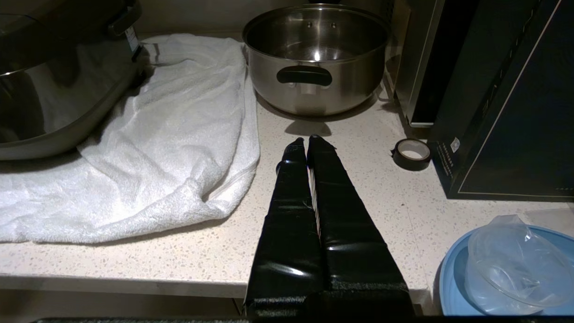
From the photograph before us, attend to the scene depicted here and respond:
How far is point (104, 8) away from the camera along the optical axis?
0.475 m

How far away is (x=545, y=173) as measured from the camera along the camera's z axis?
1.186 feet

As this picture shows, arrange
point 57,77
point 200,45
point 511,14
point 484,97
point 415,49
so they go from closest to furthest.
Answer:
point 511,14 → point 484,97 → point 57,77 → point 415,49 → point 200,45

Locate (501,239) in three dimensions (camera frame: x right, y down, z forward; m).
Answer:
(0.220, 0.081, 0.309)

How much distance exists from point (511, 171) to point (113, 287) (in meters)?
0.494

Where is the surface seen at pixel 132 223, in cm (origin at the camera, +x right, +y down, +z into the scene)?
(-18.2, 7.3, 34.9)

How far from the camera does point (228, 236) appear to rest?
364mm

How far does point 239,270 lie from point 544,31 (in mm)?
370

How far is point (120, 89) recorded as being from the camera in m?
0.529

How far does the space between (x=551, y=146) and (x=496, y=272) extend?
0.159 m

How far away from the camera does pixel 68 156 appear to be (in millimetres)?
458

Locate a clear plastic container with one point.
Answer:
(518,262)

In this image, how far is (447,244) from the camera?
355mm

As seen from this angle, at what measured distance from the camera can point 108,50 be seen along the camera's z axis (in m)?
0.484

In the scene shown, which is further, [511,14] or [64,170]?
[64,170]

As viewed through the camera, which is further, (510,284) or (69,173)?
(69,173)

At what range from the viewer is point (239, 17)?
2.338 feet

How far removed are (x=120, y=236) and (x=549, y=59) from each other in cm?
47.9
